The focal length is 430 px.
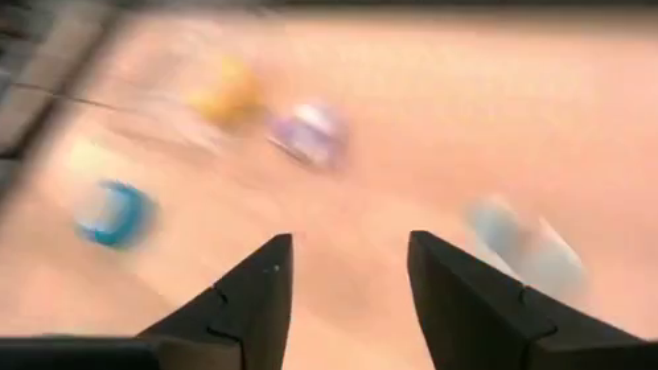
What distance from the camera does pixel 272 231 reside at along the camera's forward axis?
1.089 feet

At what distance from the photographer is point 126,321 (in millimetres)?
360

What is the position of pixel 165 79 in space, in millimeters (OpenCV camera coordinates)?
(-198, -127, 505)

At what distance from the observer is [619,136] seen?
9.79 inches

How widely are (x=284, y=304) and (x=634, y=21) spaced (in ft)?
0.99

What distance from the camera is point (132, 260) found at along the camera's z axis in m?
0.39

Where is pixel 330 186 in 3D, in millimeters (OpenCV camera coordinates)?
(1, 1, 325)

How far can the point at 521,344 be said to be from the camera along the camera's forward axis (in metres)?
0.06

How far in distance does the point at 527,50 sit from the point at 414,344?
0.689 ft

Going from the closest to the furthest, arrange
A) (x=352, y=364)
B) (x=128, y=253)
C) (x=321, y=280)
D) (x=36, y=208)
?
(x=352, y=364)
(x=321, y=280)
(x=128, y=253)
(x=36, y=208)

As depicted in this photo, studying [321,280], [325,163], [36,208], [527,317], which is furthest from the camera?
[36,208]

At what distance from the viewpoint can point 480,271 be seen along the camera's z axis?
0.08 metres

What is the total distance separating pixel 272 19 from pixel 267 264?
42.4cm

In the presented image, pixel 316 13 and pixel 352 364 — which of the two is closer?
pixel 352 364

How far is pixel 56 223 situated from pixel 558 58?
522 mm

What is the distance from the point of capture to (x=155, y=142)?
45.8 centimetres

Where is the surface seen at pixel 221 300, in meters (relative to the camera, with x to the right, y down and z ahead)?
(-0.017, 0.019, 0.068)

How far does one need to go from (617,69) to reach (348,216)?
0.19 meters

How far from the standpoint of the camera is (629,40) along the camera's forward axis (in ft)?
0.89

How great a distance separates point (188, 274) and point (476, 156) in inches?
9.54

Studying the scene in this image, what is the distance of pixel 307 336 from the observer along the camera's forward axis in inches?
11.07

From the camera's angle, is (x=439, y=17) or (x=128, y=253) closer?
(x=439, y=17)

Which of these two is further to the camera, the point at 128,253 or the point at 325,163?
the point at 128,253
